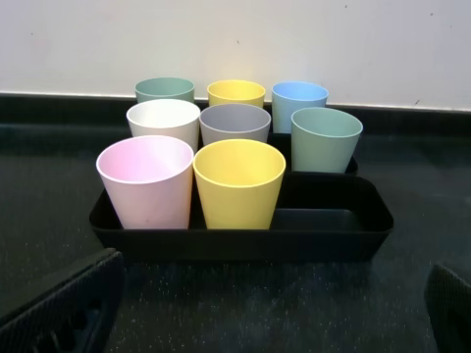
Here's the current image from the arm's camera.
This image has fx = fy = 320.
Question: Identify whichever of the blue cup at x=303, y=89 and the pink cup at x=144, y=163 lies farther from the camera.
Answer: blue cup

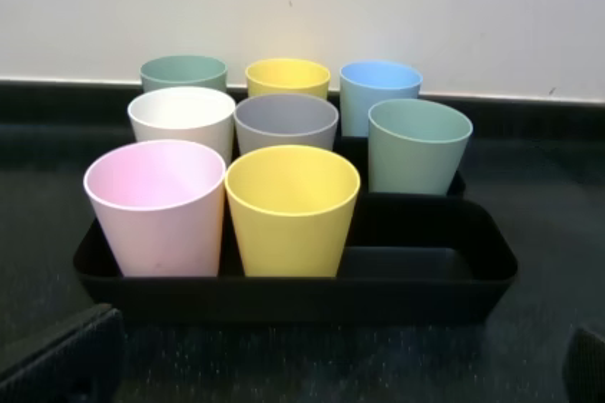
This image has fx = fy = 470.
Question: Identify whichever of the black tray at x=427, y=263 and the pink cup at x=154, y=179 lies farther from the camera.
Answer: black tray

